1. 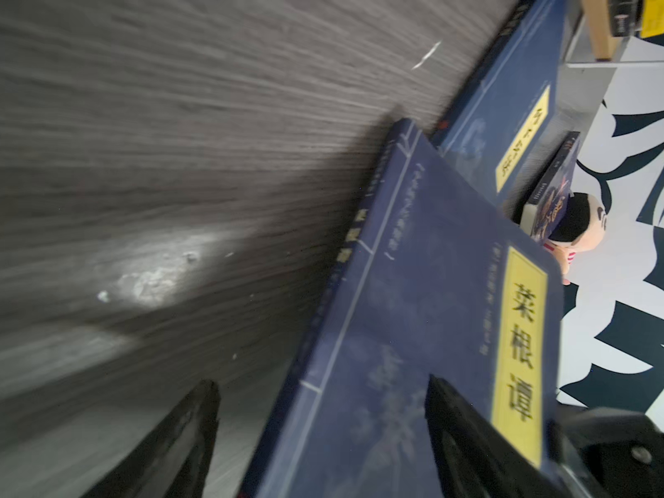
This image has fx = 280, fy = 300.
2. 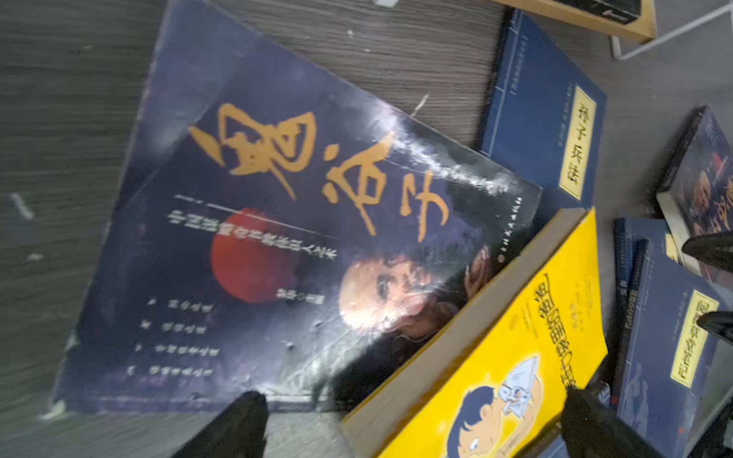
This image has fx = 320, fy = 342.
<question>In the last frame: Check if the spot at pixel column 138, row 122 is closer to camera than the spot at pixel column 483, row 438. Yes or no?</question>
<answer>yes</answer>
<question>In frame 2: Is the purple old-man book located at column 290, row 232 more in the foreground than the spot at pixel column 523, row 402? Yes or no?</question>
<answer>yes</answer>
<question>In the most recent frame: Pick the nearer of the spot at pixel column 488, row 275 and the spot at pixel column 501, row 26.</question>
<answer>the spot at pixel column 488, row 275</answer>
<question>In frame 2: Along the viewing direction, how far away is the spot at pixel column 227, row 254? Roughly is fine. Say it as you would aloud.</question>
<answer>fourteen centimetres</answer>
